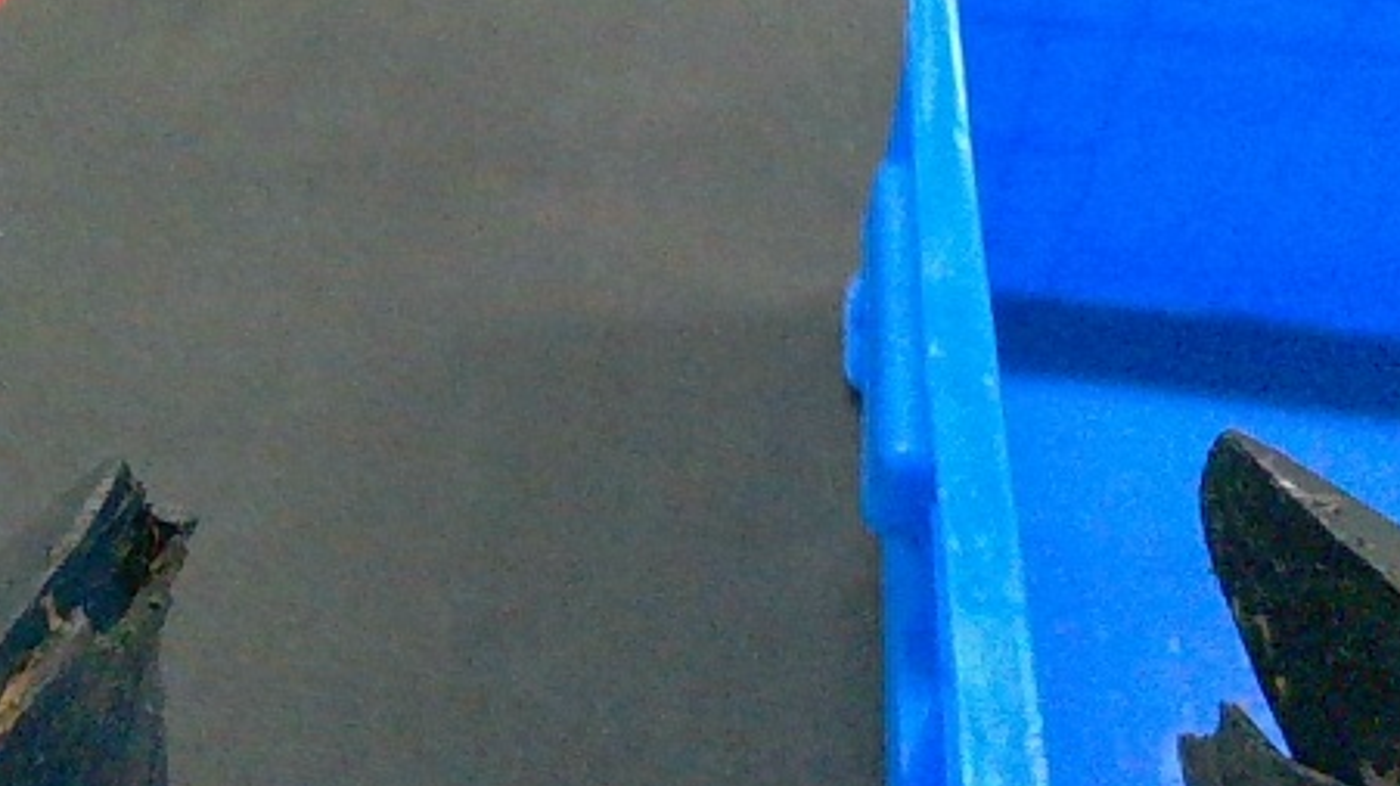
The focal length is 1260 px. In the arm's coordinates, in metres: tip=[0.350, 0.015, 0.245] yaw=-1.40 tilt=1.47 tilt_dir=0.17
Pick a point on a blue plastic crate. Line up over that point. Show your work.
Blue plastic crate: pixel (1202, 184)
Spot straight below the gripper: below the image
Gap right in the image ≈ 0.221 m
Gap up in the image ≈ 0.294 m
Image right, in the arm's axes = (cos(yaw), sin(yaw)) = (cos(-1.40), sin(-1.40)) = (0.170, -0.985)
Image up, in the arm's axes = (-sin(yaw), cos(yaw)) = (0.985, 0.170)
Move = gap right × image right + gap up × image up = 0.221 × (0.170, -0.985) + 0.294 × (0.985, 0.170) = (0.327, -0.168) m
Goal = tip + move = (0.350, 0.015) + (0.327, -0.168) = (0.677, -0.153) m
Length of the move = √(0.327² + (-0.168)²) = 0.368 m
Lined up already (within 0.02 m)? 0.368 ≥ 0.02, so no
